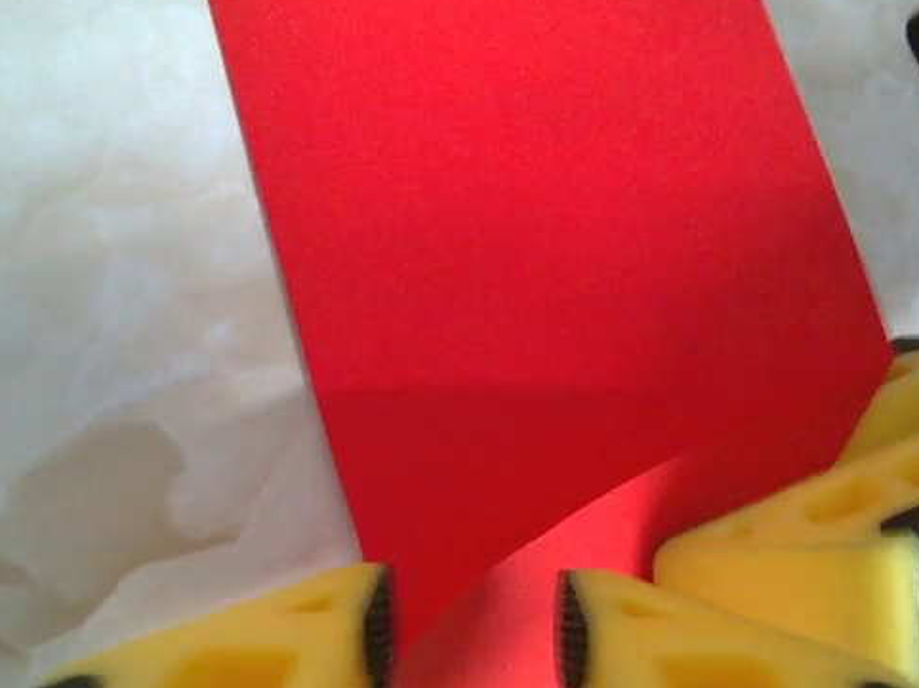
> what correction lines the end effector up with the red paper at (571, 265)? horizontal and vertical
18 mm right, 20 mm up.
> Advance the TCP 100 mm along its approach direction: would it remain short of the red paper at (571, 265)?
1: No
2: Yes
1
